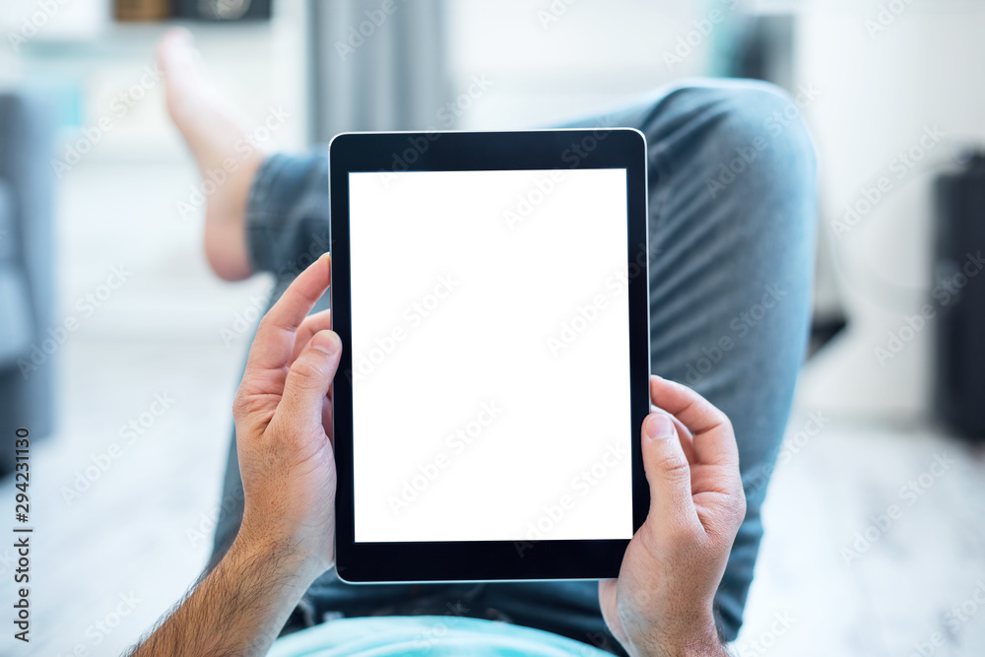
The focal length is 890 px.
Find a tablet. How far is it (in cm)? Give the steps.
Position in the image: (488, 353)
Endpoints: (480, 577), (495, 132)
Size in the image = sqrt((495 - 480)^2 + (577 - 132)^2) = 445 px
Physical size: about 23.8 cm
Distance from the camera = focal length * physical size / size in the image = 890 * 23.8 / 445 = 47.6 cm
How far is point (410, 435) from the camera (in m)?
0.47
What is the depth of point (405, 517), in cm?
47.6
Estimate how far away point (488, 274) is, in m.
0.47
